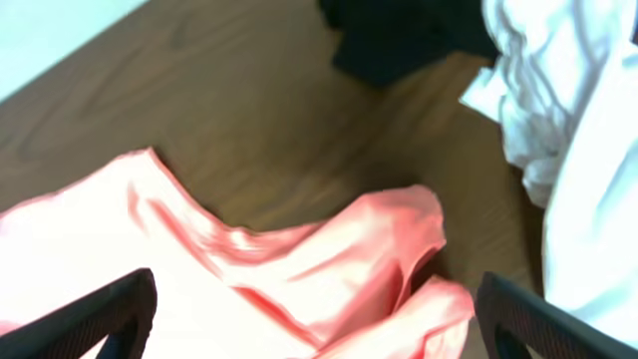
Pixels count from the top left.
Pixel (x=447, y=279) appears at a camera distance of 24.0 cm.
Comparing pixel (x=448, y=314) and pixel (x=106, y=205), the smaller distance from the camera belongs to pixel (x=448, y=314).
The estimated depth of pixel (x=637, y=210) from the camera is 18.2 cm.
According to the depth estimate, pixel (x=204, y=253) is 28.8 cm from the camera.
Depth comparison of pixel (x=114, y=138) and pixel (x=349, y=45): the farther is pixel (x=114, y=138).
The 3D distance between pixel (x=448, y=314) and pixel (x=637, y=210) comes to 12.1 cm.
